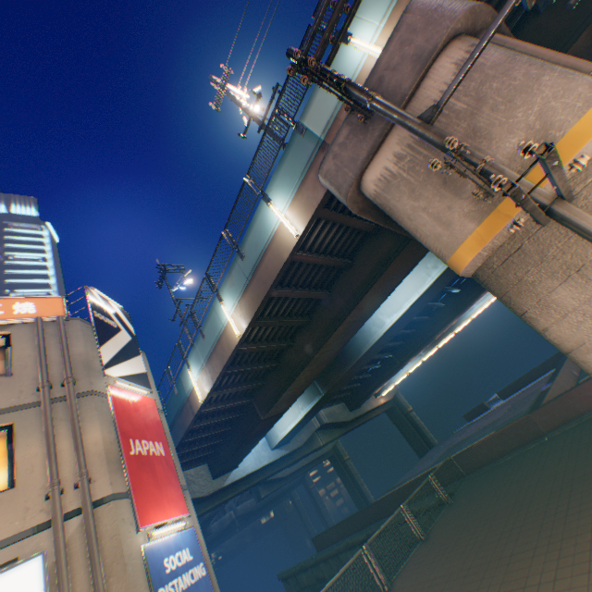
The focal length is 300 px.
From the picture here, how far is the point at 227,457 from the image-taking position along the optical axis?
2005cm

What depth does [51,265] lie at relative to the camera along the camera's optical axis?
44.9m

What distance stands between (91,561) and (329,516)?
6548 cm

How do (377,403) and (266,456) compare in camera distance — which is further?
(377,403)

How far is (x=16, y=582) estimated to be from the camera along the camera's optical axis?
5.61 meters

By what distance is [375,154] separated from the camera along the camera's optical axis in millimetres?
6699

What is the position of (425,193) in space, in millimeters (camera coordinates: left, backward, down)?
(-2580, -5918, -2044)

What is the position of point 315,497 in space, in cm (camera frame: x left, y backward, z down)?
(-404, -6016, 4089)

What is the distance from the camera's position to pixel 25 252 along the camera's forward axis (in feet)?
146

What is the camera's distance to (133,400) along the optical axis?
10375 mm

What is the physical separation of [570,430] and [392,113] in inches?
511

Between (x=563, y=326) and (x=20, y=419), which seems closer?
(x=563, y=326)

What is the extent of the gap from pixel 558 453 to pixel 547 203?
10.5m

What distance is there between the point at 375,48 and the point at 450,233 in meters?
5.38

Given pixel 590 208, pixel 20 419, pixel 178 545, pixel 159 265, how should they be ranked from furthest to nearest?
1. pixel 159 265
2. pixel 178 545
3. pixel 20 419
4. pixel 590 208

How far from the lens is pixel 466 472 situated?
46.0 ft

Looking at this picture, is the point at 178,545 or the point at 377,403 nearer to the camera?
the point at 178,545

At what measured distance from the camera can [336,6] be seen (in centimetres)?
548

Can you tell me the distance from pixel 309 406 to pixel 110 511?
52.5ft

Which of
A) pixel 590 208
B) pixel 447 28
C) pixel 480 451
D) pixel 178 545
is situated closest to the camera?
pixel 590 208

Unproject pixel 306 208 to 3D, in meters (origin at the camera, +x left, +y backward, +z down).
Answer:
(-0.34, -9.33, -2.75)

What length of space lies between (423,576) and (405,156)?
1074 cm

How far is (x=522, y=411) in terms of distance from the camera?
1956cm
